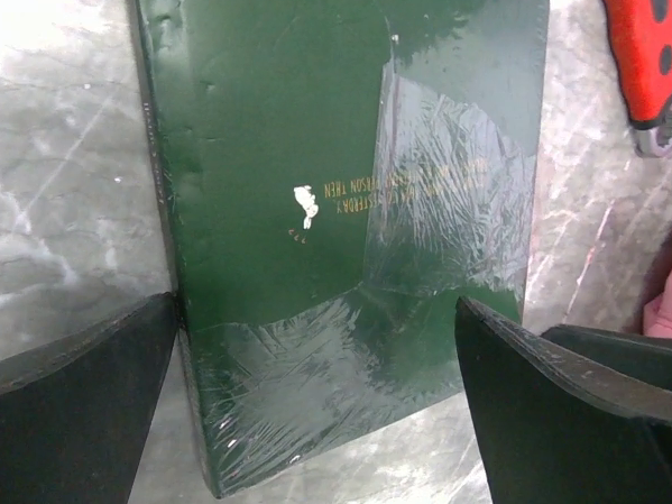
**Question:** Estimate the distance between the camera and the point at <525, 264>.
A) 0.219 m
B) 0.342 m
C) 0.090 m
D) 0.140 m
**Answer:** A) 0.219 m

**Question:** i need the depth for the point at <403, 223>
A) 0.240 m
B) 0.336 m
C) 0.171 m
**Answer:** C) 0.171 m

**Question:** I'd like to know the distance between the point at <403, 223> and the point at <378, 456>.
A) 0.115 m
B) 0.081 m
C) 0.058 m
**Answer:** A) 0.115 m

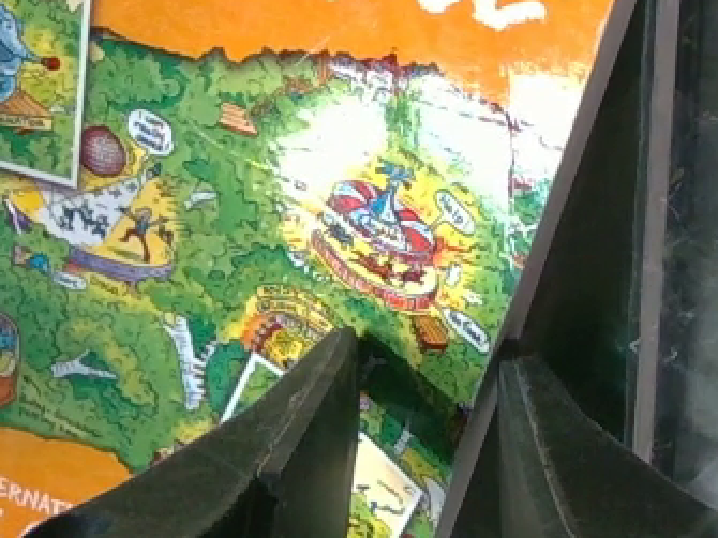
**Question:** Estimate the distance between the camera and the point at <391, 183>.
A) 0.136 m
B) 0.191 m
C) 0.270 m
D) 0.380 m
**Answer:** A) 0.136 m

**Question:** i need the depth for the point at <48, 226>
A) 0.364 m
B) 0.169 m
**Answer:** B) 0.169 m

**Question:** I'd like to know the distance between the point at <536, 71> and the point at <434, 170>.
A) 0.010 m
B) 0.046 m
C) 0.021 m
**Answer:** C) 0.021 m

